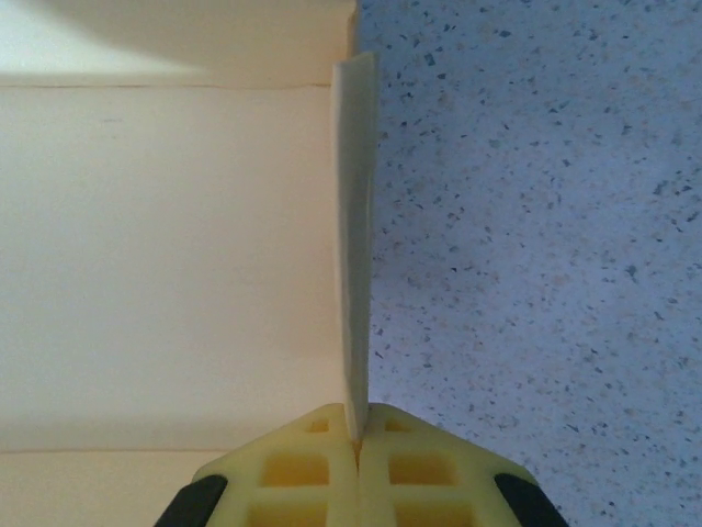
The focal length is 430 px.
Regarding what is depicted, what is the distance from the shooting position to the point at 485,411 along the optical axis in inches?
7.16

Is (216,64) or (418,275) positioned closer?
(216,64)

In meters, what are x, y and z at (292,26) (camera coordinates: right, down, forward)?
(-0.012, -0.048, 0.085)

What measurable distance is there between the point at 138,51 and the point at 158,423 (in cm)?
9.0

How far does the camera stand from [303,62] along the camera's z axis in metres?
0.091

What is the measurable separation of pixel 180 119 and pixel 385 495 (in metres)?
0.087

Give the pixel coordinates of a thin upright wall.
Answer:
(353, 265)

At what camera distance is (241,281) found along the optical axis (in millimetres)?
106

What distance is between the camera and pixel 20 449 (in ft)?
0.377

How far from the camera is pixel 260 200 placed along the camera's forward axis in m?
0.101

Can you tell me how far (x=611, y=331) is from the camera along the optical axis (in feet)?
0.555

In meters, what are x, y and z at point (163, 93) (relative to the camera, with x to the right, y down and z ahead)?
(-0.042, -0.039, 0.096)

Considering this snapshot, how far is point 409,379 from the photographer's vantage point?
0.605 feet

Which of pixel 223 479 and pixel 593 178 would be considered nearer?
pixel 223 479

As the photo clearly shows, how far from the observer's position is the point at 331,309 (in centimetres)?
10.8

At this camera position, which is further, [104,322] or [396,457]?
[104,322]
